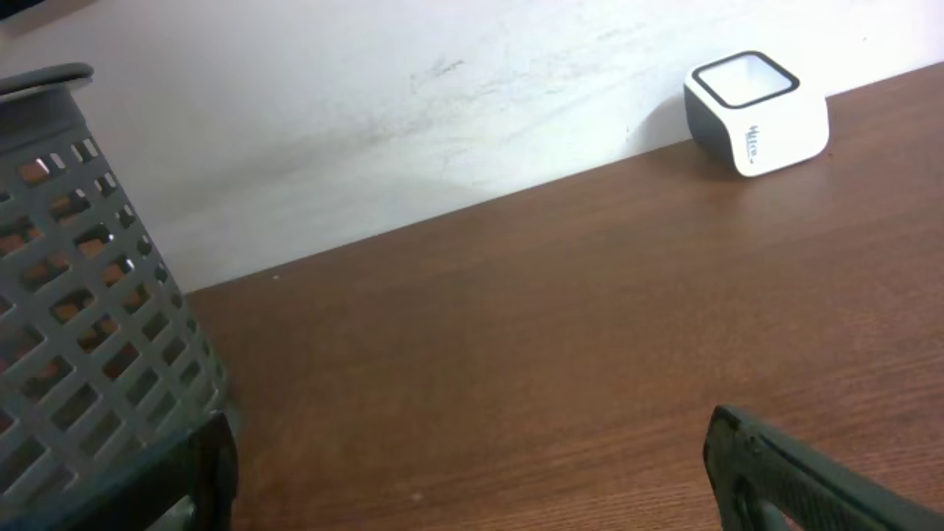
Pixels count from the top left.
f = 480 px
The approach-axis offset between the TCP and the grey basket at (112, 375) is 6.3in.
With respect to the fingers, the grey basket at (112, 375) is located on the left.
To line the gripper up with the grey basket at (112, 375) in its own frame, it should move 8.7in to the left and 4.6in down.
